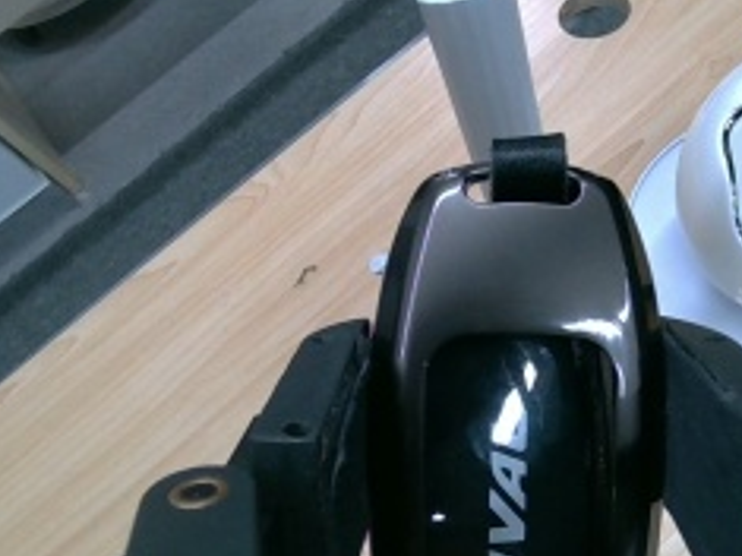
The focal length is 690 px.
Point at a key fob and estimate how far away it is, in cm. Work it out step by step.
Pixel: (513, 383)
Edge pixels: (371, 437), (658, 437)
Apparent size = 658 - 371 = 287 px
Actual size ≈ 4.0 cm
Depth = focal length · actual size / apparent size = 690 · 4.0 / 287 = 9.6 cm
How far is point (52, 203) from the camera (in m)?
1.342
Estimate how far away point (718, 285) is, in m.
0.324
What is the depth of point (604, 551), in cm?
9.2
